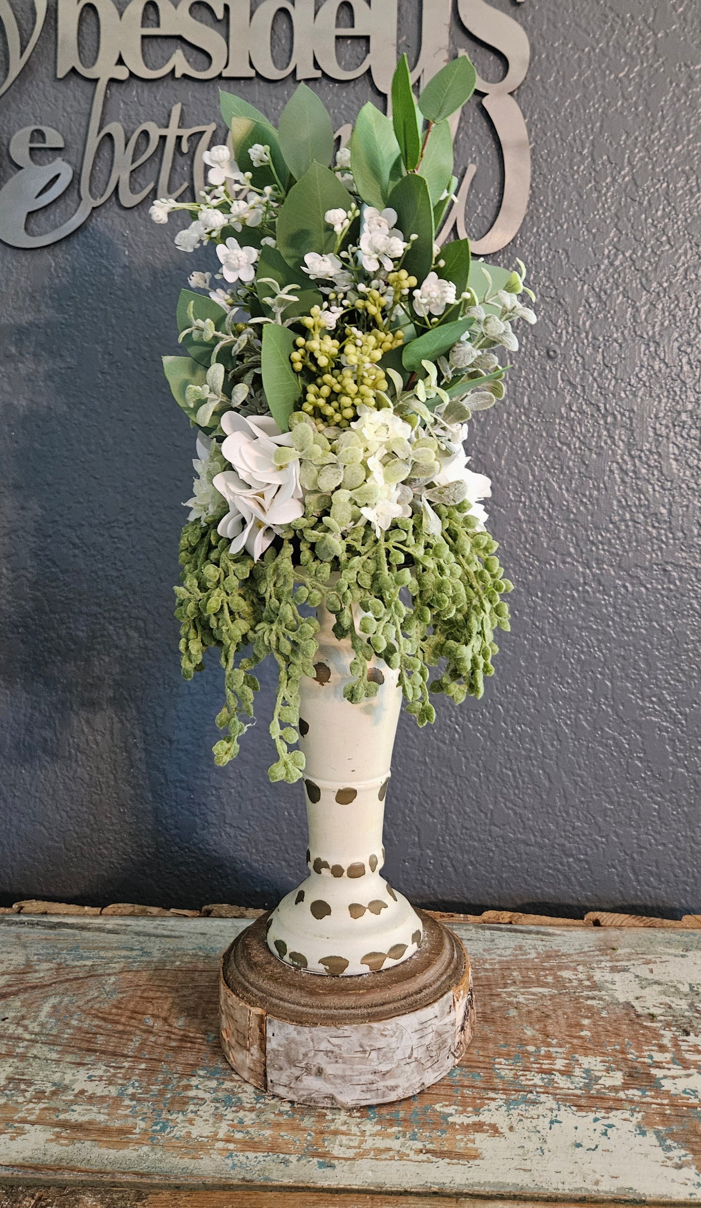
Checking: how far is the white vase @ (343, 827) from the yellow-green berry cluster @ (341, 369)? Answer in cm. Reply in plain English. Somewhere around 27.6 centimetres.
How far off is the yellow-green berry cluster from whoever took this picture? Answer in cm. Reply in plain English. About 61.1 centimetres.
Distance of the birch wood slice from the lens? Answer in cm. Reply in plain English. The depth is 60.1 centimetres.
